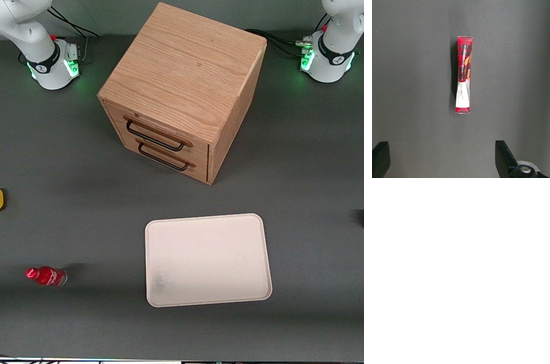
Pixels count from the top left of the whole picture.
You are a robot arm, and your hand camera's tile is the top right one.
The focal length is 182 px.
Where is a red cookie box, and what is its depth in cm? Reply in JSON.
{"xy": [463, 74], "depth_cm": 48.7}
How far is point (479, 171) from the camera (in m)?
0.648
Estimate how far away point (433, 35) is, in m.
0.579
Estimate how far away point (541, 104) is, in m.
0.611
